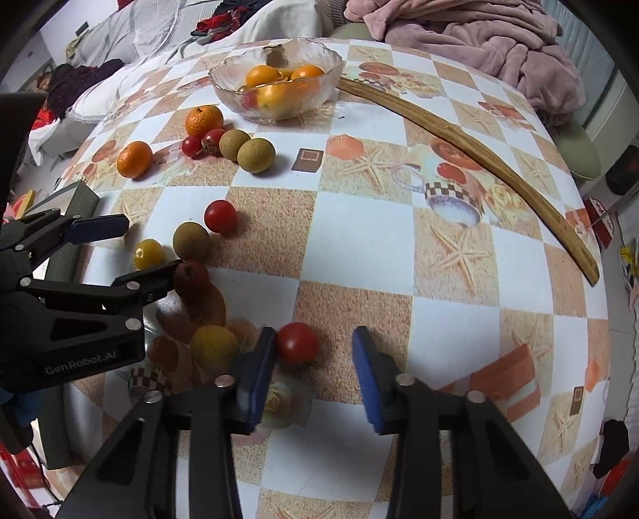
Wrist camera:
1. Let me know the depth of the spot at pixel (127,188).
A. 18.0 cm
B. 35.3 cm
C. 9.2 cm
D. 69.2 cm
A. 18.0 cm
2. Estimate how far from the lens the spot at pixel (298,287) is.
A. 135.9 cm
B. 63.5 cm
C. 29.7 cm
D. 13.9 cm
D. 13.9 cm
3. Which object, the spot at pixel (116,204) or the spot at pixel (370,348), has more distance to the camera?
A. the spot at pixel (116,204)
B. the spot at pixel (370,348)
A. the spot at pixel (116,204)
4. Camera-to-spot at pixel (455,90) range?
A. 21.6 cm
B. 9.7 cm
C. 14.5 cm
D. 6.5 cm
A. 21.6 cm
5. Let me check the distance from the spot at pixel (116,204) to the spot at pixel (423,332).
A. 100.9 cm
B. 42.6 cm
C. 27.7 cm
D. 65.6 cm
C. 27.7 cm
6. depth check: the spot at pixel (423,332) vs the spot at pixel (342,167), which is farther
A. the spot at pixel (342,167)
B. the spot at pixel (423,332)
A. the spot at pixel (342,167)
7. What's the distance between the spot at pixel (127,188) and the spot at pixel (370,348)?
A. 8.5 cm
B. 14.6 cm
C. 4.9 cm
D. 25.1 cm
D. 25.1 cm
